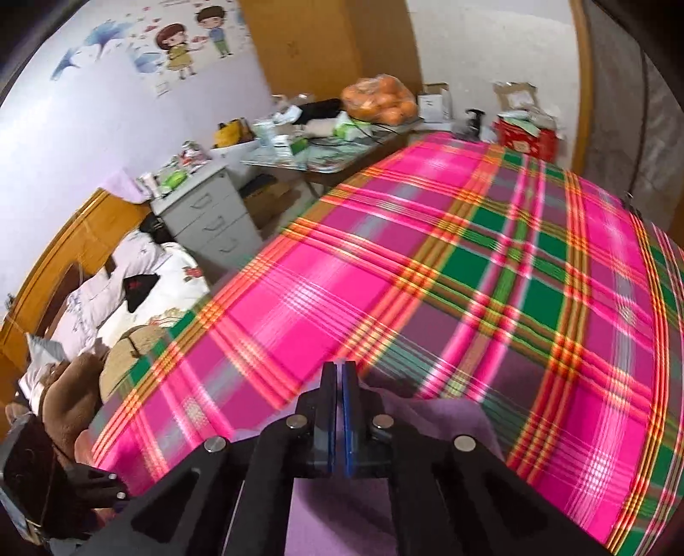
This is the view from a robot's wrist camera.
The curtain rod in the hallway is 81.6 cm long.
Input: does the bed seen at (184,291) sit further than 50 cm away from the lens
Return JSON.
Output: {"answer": true}
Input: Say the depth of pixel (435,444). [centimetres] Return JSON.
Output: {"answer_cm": 6.5}
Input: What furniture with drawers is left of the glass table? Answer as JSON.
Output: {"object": "grey drawer cabinet"}
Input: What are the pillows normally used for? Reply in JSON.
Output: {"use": "resting the head on"}
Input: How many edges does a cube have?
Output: A cube has 12 edges.
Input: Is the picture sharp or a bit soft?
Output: A bit soft
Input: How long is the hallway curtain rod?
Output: 81.6 cm
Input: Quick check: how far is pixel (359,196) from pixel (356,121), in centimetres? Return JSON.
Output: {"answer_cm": 71.2}
